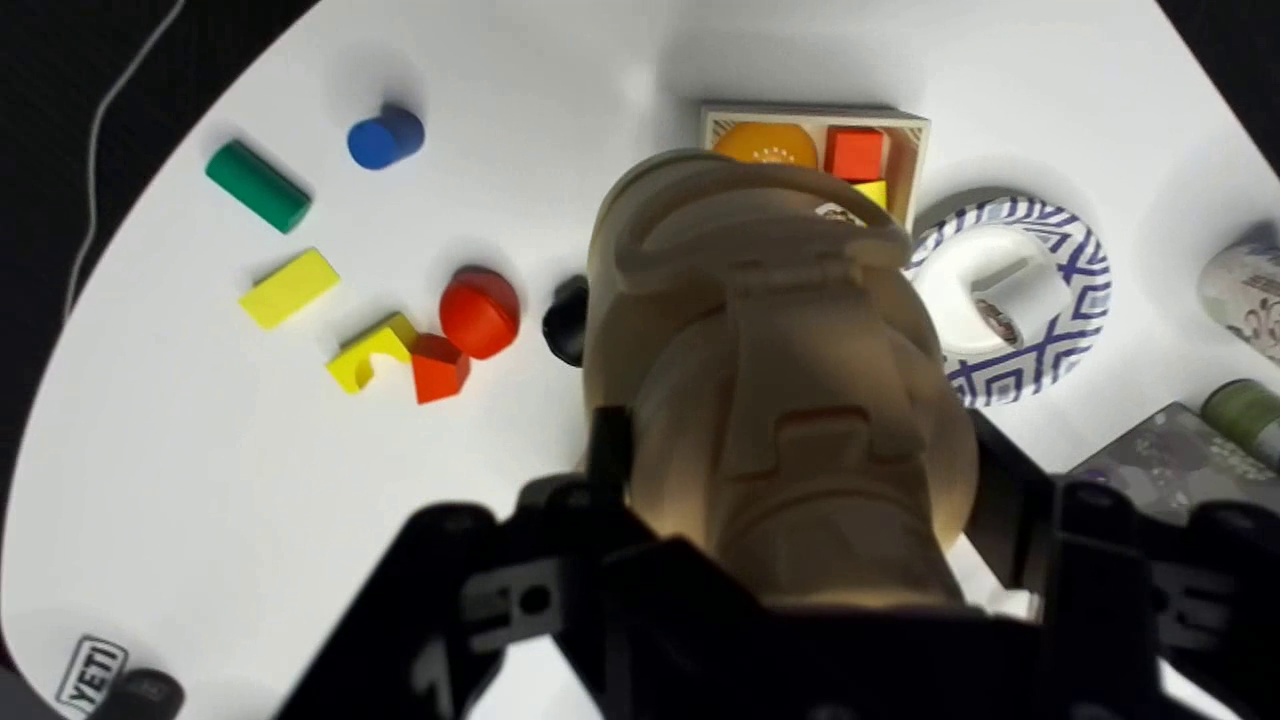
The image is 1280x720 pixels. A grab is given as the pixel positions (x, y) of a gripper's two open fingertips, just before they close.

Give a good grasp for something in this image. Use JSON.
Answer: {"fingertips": [[238, 220], [291, 150]]}

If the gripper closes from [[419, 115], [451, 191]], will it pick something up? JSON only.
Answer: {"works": false, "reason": "slips"}

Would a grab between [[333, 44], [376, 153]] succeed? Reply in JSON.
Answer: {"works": false, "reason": "finger_hits_object"}

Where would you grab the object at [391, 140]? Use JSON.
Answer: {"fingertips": [[370, 99], [407, 175]]}

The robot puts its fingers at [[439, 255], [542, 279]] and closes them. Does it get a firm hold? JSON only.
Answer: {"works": false, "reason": "slips"}

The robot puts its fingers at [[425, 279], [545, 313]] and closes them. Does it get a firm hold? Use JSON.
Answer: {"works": true}

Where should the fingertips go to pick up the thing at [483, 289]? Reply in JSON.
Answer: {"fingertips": [[434, 279], [530, 338]]}

